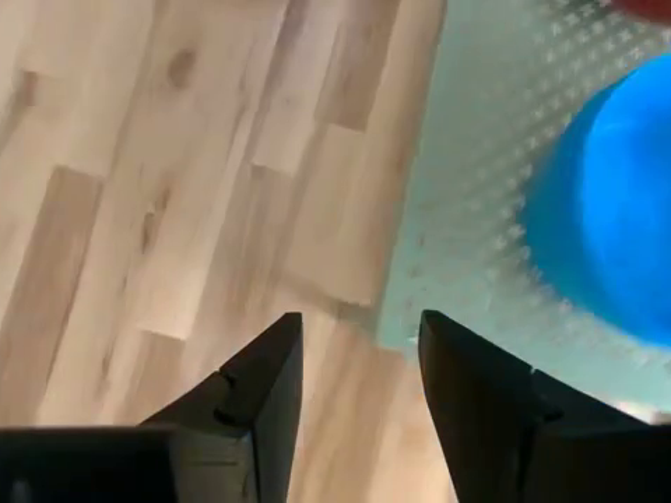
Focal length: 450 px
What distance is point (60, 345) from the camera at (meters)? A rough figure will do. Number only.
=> 0.32
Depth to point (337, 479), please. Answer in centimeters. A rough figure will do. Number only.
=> 34
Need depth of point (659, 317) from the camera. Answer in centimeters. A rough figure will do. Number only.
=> 18
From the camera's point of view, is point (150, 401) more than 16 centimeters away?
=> Yes
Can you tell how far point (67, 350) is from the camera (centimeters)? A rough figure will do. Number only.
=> 32
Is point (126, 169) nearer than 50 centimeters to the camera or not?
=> Yes
